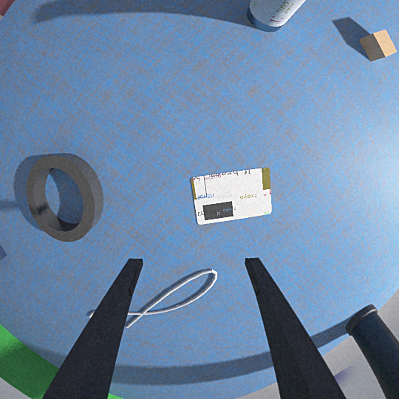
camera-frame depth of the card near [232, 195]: 21.7 cm.
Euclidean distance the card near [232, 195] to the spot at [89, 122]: 17.7 cm.
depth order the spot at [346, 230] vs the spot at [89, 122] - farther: The spot at [346, 230].
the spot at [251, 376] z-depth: 35.9 cm.
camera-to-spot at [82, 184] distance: 18.4 cm.
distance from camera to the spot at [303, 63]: 17.4 cm.
